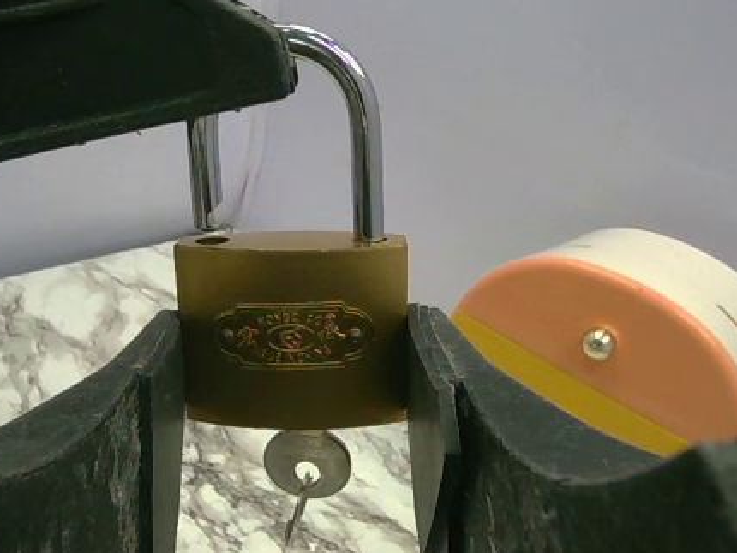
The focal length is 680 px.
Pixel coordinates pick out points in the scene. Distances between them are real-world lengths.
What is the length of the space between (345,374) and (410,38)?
27.35 inches

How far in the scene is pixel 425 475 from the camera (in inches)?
4.48

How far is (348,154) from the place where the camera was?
2.821ft

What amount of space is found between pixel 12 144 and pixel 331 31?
769mm

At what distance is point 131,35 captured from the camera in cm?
11.6

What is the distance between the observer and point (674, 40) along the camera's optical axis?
0.601 m

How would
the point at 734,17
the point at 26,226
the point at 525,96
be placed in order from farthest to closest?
the point at 26,226 > the point at 525,96 > the point at 734,17

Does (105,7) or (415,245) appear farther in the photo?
(415,245)

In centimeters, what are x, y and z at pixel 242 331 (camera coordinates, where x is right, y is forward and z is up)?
(-2.5, 13.1, -1.1)

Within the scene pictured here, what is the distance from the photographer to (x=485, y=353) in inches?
20.57

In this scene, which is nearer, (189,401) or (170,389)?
(170,389)

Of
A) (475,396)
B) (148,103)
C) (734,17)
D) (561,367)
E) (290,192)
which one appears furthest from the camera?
(290,192)

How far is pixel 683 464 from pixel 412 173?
774 mm

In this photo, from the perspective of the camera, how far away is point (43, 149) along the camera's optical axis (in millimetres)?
118

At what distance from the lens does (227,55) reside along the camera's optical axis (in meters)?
0.119

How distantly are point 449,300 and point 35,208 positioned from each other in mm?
494

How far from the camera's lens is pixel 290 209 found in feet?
3.103

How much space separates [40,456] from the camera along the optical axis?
2.79 inches

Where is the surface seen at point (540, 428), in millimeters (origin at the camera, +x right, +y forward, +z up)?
(20, 83, -18)

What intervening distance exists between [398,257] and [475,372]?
0.124 feet

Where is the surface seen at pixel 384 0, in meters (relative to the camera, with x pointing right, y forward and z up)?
(0.019, 0.772, 0.323)

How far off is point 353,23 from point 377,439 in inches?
19.24

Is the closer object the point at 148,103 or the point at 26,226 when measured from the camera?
the point at 148,103
